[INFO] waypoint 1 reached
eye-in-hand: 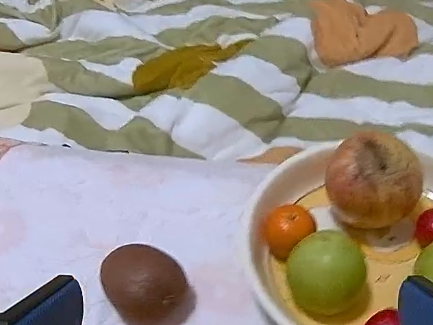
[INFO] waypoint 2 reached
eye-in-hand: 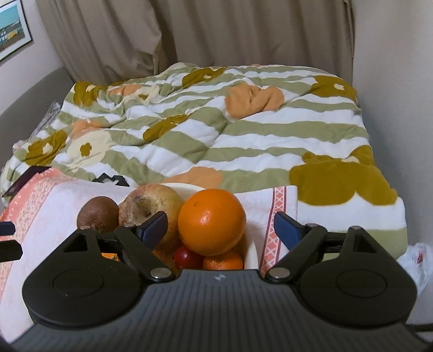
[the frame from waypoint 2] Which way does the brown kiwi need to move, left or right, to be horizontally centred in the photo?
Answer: Right
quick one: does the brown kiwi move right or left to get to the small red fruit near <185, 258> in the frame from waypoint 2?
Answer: Right
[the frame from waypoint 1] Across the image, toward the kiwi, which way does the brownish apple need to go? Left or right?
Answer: Left
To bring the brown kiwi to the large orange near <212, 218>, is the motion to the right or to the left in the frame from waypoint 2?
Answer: Right
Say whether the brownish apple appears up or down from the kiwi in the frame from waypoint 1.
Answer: Up
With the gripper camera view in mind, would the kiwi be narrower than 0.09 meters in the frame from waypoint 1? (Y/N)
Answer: Y
